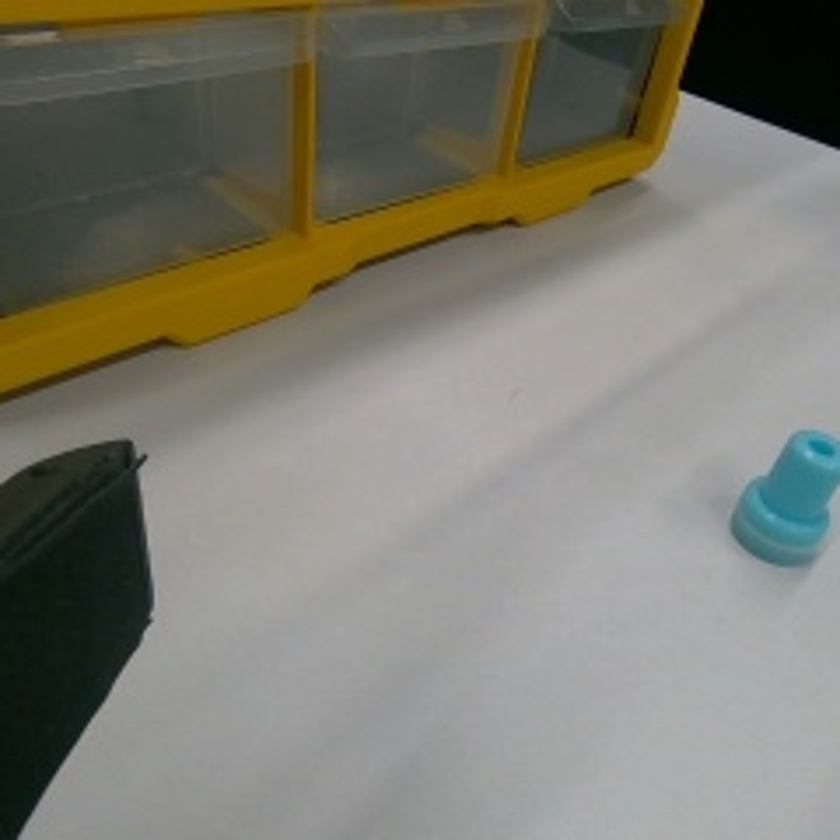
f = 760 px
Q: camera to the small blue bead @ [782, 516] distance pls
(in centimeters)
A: Approx. 22.6 centimeters
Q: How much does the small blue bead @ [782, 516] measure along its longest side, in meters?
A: Approx. 0.040 meters
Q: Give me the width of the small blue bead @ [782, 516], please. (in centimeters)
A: Approx. 2.0 centimeters
